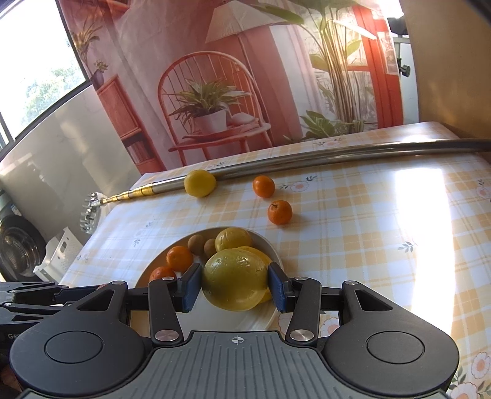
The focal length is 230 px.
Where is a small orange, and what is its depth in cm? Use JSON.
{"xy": [280, 212], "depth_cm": 30.7}
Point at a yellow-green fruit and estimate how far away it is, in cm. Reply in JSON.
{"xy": [234, 280], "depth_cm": 11.8}
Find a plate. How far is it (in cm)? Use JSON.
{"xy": [205, 316], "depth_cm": 24.0}
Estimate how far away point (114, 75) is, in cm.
77.2
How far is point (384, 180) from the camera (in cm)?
30.6
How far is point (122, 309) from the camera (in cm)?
7.1
